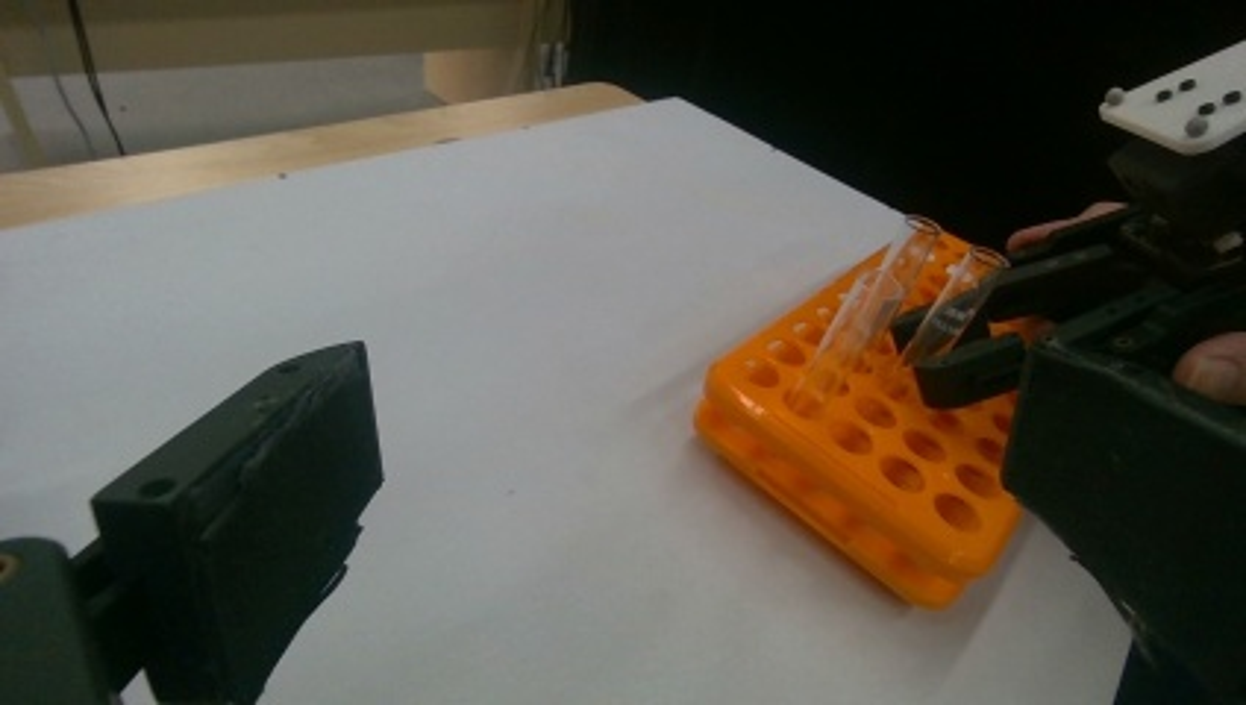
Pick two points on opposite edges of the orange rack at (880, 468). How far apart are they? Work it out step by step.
Physical size ~ 13.1 cm
Edge pixels: (770, 323), (995, 563)
Apparent size = sqrt((995 - 770)**2 + (563 - 323)**2) = 329 px
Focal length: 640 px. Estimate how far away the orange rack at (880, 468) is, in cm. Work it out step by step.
Distance from the camera = focal length * physical size / apparent size = 640 * 13.1 / 329 = 25.5 cm
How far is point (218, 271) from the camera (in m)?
0.331
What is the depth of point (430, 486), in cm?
25.8
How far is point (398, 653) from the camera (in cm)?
20.7
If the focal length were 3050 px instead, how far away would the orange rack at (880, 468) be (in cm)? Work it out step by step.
Distance from the camera = focal length * physical size / apparent size = 3050 * 13.1 / 329 = 121.4 cm
